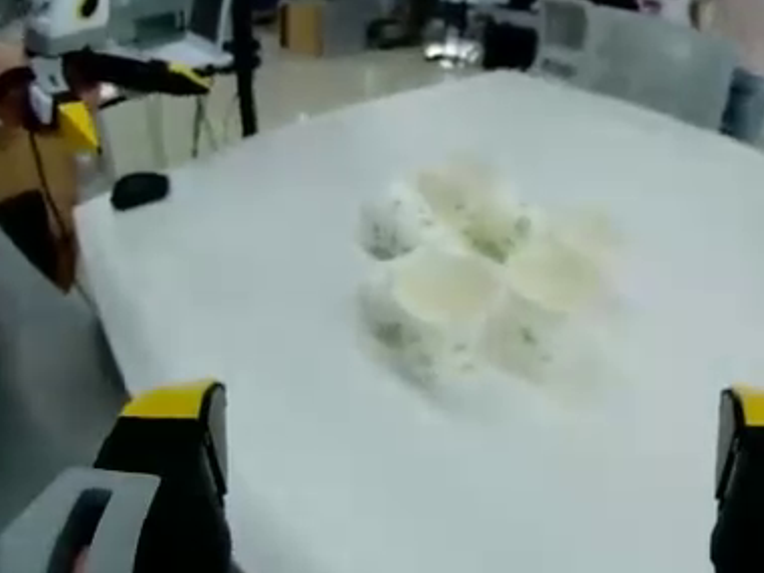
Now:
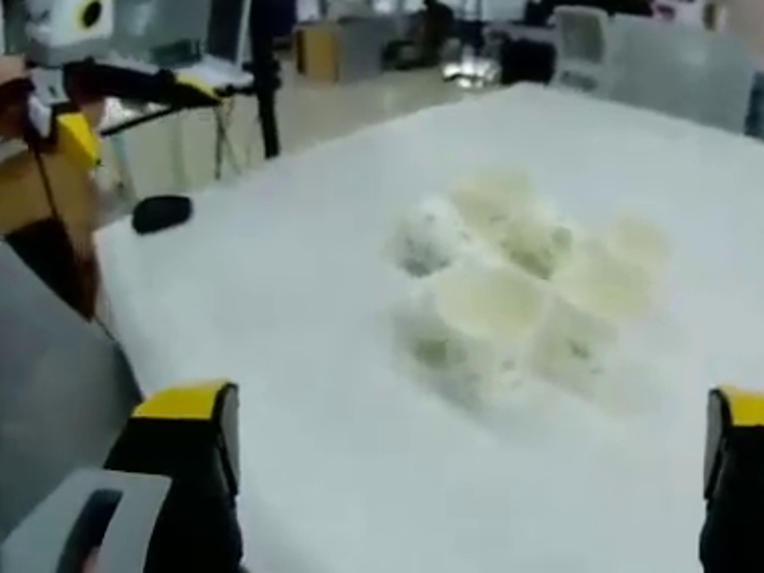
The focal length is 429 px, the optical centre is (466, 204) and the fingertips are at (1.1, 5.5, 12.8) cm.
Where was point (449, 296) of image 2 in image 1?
[408, 281]
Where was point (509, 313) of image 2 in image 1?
[465, 298]
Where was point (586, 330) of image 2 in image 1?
[538, 318]
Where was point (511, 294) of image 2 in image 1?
[468, 280]
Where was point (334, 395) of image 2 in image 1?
[300, 371]
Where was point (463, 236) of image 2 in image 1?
[425, 222]
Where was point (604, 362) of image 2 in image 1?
[554, 350]
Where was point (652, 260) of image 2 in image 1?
[612, 252]
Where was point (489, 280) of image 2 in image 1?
[448, 266]
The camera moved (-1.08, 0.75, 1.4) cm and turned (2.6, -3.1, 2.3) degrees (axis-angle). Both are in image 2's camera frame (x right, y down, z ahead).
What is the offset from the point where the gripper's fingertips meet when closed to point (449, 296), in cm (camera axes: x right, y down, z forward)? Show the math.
Match in image 1: (408, 281)
Lens distortion: too large to triangulate
Depth by eye ≈ 27.0 cm
Right of the camera = (x - centre x) * depth / focal length = (449 - 466) * 27.0 / 429 = -1.1 cm
Down from the camera = (y - centre y) * depth / focal length = (296 - 204) * 27.0 / 429 = 5.8 cm
Offset = (right, down, depth) - fingertips = (-1.1, 5.8, 27.0) - (1.1, 5.5, 12.8) = (-2.2, 0.3, 14.2) cm
Between the fingers? no
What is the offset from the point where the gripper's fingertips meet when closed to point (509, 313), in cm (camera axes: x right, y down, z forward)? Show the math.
Match in image 1: (465, 298)
Lens distortion: too large to triangulate
Depth by eye ≈ 25.6 cm
Right of the camera ≈ 2.7 cm
Down from the camera ≈ 6.7 cm
Offset = (right, down, depth) - fingertips = (2.7, 6.7, 25.6) - (1.1, 5.5, 12.8) = (1.6, 1.2, 12.8) cm
Between the fingers? no
